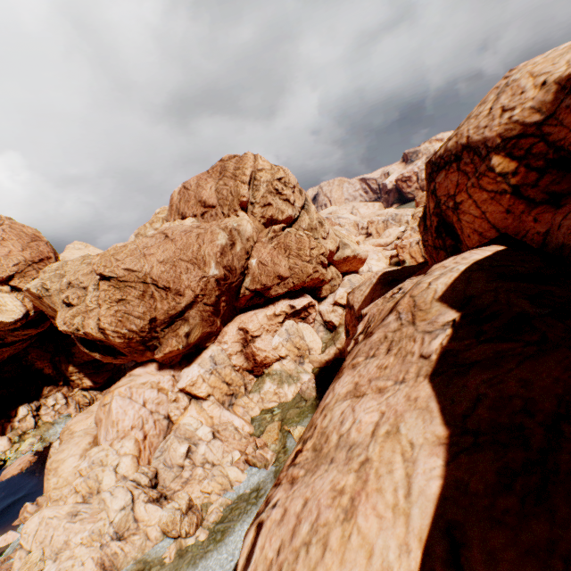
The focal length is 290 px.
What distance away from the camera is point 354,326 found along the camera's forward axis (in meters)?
24.5

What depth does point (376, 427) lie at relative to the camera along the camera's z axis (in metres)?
6.50

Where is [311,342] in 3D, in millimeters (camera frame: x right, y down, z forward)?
(4166, 8967, 45188)

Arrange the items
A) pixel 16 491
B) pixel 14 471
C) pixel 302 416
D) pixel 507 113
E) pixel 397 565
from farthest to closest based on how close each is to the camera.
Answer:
pixel 14 471
pixel 16 491
pixel 302 416
pixel 507 113
pixel 397 565

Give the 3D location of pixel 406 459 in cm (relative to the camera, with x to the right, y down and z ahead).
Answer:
(230, 332, 543)

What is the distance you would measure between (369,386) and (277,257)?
34.5 metres

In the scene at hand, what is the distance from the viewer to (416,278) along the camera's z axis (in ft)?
47.8

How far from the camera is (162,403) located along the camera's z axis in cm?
3291

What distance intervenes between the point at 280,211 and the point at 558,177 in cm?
3751

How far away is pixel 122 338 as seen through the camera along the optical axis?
103 feet

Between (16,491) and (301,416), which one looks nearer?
(301,416)

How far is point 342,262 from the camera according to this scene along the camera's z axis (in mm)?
49562

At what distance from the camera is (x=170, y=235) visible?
117ft

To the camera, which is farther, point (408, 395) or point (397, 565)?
point (408, 395)

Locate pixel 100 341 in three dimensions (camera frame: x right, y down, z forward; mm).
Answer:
(-21824, 6573, 33656)

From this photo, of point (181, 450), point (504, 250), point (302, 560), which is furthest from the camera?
point (181, 450)

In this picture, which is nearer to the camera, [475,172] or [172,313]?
[475,172]

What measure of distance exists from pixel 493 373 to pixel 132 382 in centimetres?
3424

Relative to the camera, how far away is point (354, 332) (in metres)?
13.3

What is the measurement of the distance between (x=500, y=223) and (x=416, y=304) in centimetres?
550

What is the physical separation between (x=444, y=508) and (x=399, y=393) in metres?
2.55

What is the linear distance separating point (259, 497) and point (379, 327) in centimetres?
2151

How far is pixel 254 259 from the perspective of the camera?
135ft
